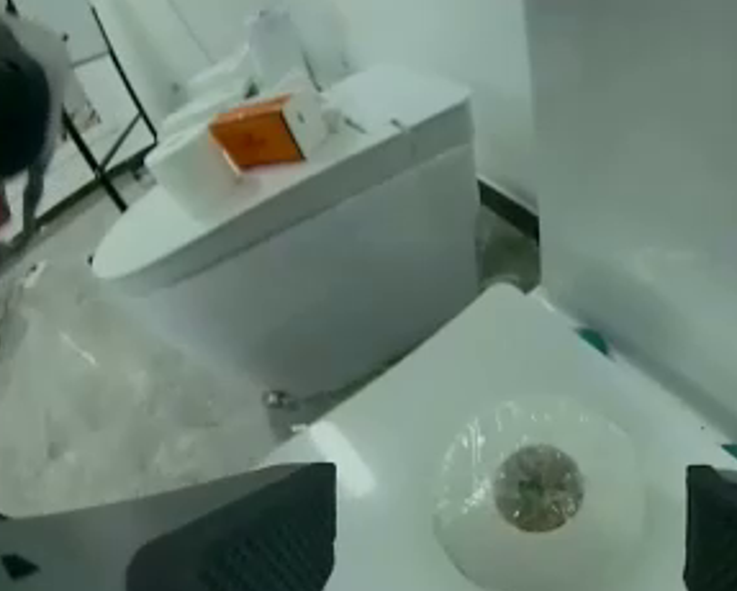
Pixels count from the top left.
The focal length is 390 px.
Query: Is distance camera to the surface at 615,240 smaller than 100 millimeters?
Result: No.
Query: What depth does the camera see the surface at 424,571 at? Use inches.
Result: 9.4 inches.
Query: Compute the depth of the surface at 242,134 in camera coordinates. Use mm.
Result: 584 millimeters.
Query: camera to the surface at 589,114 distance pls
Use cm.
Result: 19.9 centimeters.
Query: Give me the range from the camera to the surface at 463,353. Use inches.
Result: 13.2 inches.
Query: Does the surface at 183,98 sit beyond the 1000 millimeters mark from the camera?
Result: Yes.
